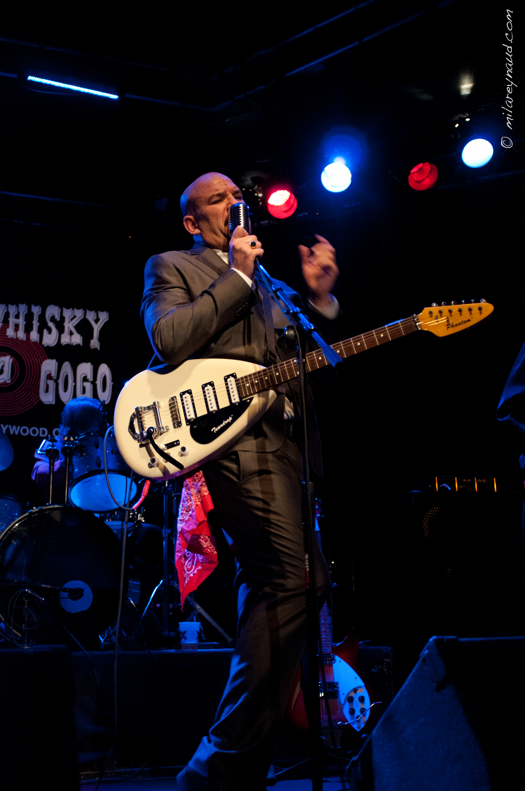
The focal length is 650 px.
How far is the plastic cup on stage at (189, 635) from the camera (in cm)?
491.0
